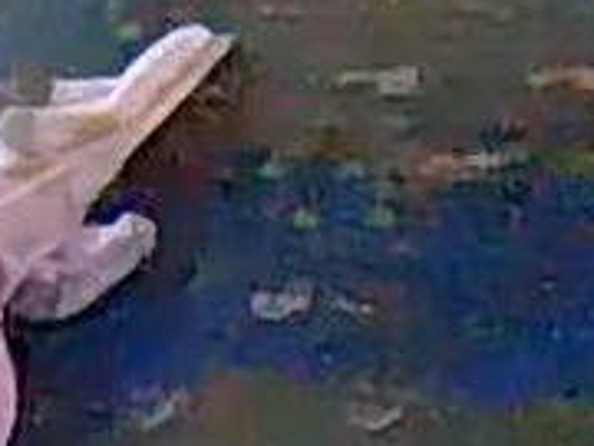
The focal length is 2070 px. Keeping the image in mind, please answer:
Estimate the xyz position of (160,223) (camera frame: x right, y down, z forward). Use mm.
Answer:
(-48, 0, 734)

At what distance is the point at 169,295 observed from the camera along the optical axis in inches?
27.89

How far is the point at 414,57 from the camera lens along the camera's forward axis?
79.8 cm

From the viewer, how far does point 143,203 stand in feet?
2.423

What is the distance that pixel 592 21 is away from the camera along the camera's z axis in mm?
799

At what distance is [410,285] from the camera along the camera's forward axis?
70.5cm

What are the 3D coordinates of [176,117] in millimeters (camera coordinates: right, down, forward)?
(-45, -39, 775)

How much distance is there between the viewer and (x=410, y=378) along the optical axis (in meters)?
0.674

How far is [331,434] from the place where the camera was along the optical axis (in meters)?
0.660

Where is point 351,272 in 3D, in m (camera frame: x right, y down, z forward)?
(0.019, 0.017, 0.711)

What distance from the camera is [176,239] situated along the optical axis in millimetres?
729

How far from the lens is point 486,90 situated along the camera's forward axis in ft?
2.548

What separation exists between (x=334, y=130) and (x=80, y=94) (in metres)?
0.099
